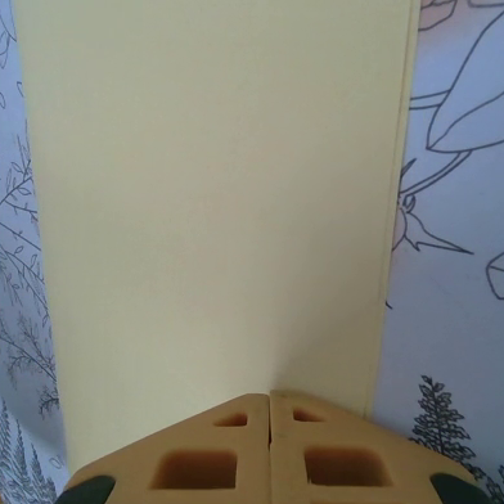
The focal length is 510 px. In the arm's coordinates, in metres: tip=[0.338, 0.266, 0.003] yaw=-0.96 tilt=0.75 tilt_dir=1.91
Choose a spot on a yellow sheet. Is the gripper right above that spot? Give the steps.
Yellow sheet: at (215, 82)
Where the gripper would land: (276, 415)
Error right in the image ≈ -0.013 m
Error up in the image ≈ 0.060 m
Image right, in the arm's axes = (cos(yaw), sin(yaw)) = (cos(-0.96), sin(-0.96)) = (0.574, -0.819)
Image up, in the arm's axes = (-sin(yaw), cos(yaw)) = (0.819, 0.574)
Move = error right × image right + error up × image up = -0.013 × (0.574, -0.819) + 0.060 × (0.819, 0.574) = (0.042, 0.045) m
Target = tip + move = (0.338, 0.266) + (0.042, 0.045) = (0.380, 0.311) m
Length of the move = √(0.042² + 0.045²) = 0.062 m
Lined up (within 0.02 m)? 0.062 ≥ 0.02, so no
